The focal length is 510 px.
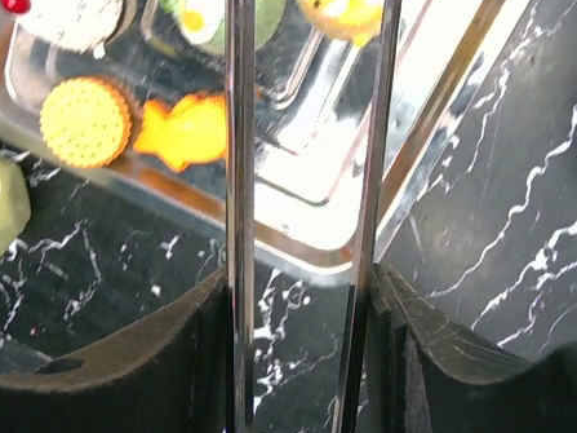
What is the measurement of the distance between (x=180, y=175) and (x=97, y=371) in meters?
0.242

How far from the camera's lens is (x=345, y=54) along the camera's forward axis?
26.4cm

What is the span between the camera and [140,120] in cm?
29.6

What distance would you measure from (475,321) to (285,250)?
0.126 metres

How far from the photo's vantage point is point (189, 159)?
0.283m

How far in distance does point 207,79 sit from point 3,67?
4.63 inches

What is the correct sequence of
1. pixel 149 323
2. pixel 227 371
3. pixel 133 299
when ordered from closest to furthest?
pixel 149 323 < pixel 227 371 < pixel 133 299

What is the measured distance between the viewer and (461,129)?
268 mm

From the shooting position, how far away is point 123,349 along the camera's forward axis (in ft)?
0.273

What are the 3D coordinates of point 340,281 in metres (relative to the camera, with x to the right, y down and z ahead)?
(0.031, 0.038, 0.302)

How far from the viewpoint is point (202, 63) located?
279mm

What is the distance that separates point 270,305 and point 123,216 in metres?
0.107

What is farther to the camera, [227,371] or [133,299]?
[133,299]

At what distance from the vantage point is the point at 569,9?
237mm

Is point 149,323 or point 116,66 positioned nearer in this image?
point 149,323

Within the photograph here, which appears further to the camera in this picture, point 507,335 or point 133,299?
point 133,299

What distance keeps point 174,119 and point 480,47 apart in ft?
0.538

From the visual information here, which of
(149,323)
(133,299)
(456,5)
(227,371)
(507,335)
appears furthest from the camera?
(133,299)

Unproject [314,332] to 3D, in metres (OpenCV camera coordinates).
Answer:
(0.017, 0.075, 0.330)

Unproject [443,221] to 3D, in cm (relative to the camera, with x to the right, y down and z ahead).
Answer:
(9.0, 0.3, 28.8)

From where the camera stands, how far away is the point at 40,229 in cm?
33.6

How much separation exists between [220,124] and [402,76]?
0.324 ft

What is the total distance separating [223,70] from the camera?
27.7cm
